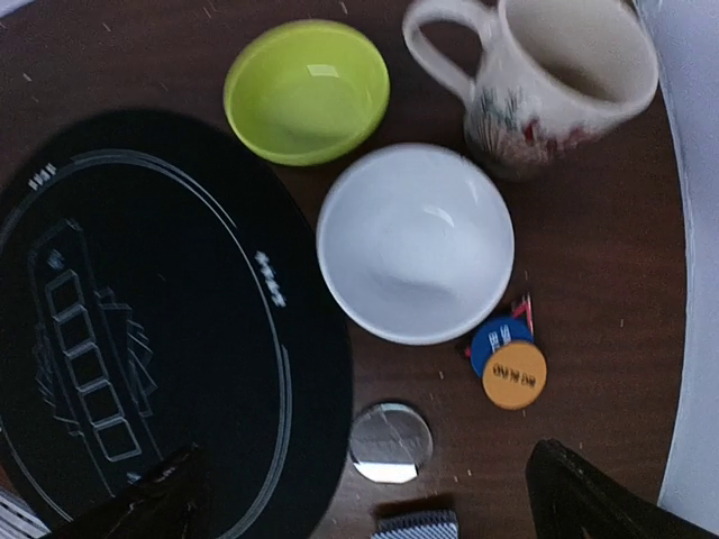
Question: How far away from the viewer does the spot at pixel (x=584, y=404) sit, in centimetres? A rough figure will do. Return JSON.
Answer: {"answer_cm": 27}

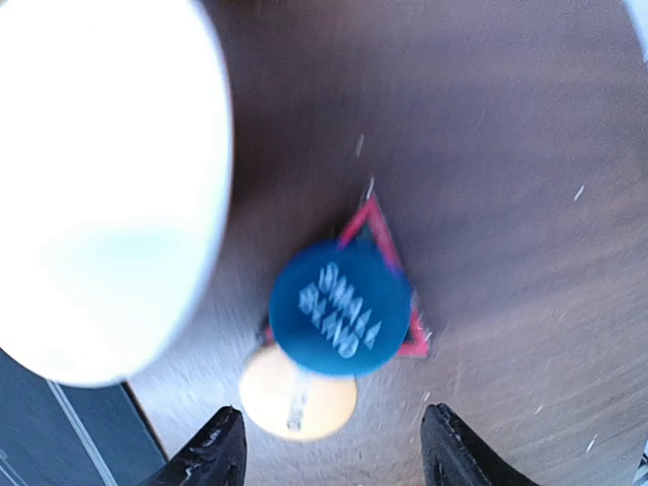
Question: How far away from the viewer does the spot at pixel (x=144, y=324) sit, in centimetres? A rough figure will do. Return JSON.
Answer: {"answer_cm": 7}

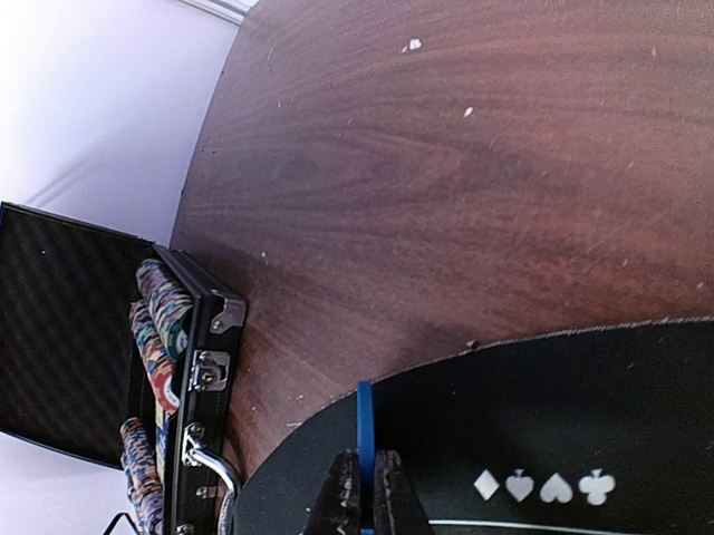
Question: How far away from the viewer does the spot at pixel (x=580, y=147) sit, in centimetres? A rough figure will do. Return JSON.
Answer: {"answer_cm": 9}

